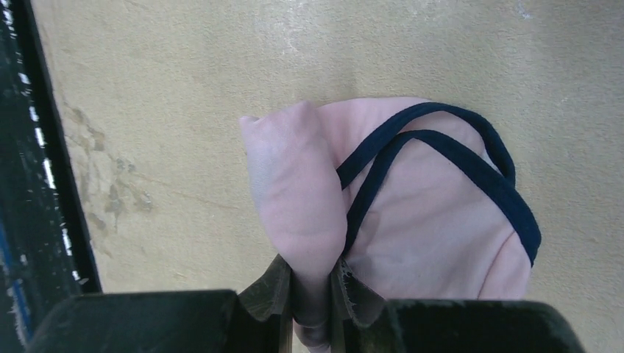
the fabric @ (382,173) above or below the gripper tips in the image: Above.
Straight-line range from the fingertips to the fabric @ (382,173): 5.1 cm.
